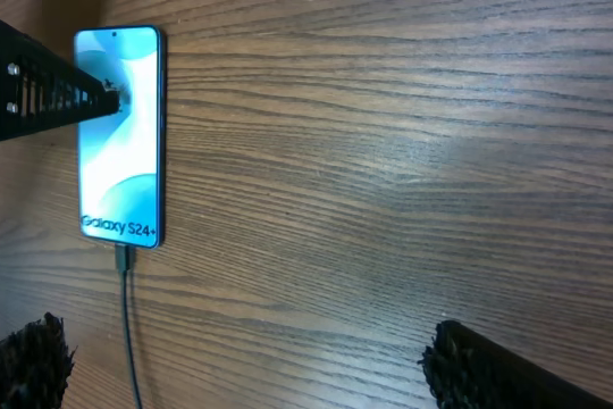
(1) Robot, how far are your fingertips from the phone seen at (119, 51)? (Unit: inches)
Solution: I estimate 9.3 inches.
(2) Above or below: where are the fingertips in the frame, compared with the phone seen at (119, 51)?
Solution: The fingertips appear below the phone seen at (119, 51) in the frame.
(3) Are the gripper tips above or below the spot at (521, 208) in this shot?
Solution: The gripper tips appear below the spot at (521, 208) in the shot.
